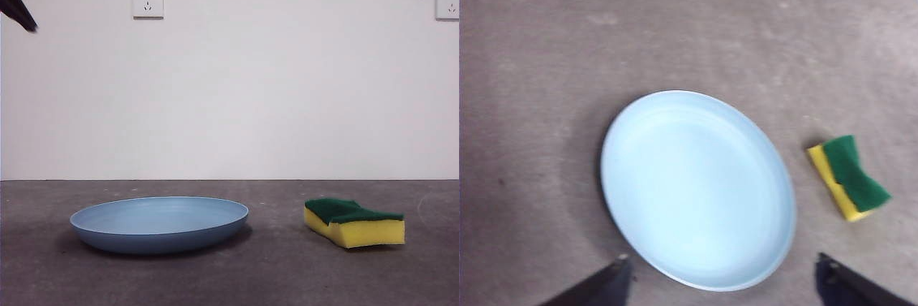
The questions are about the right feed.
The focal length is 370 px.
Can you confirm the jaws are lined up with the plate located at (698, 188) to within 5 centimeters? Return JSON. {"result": false}
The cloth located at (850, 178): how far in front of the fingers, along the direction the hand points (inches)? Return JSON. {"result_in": 12.9}
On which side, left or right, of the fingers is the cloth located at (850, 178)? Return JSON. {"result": "right"}
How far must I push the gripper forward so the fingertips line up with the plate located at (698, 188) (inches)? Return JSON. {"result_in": 9.7}
